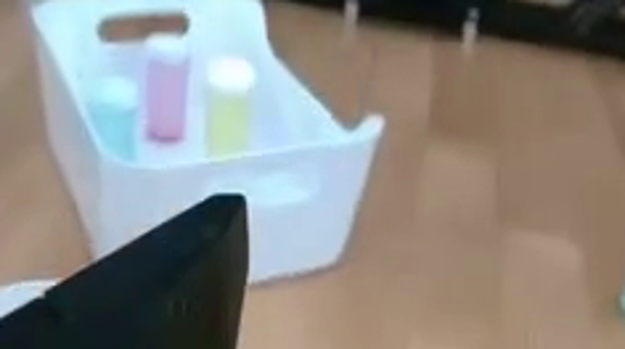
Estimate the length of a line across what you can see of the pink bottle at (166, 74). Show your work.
Real size ≈ 6.6 cm
Opposite edges: (166, 35), (166, 141)
Apparent size = 141 − 35 = 106 px
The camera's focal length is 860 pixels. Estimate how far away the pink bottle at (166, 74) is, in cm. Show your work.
Depth = focal length × real size ÷ apparent size = 860 × 6.6 ÷ 106 = 53.5 cm
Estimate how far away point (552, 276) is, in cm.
47.0
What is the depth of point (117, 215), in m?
0.38
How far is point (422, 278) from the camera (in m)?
0.45
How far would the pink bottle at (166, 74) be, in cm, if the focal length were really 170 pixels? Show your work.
Depth = focal length × real size ÷ apparent size = 170 × 6.6 ÷ 106 = 10.6 cm
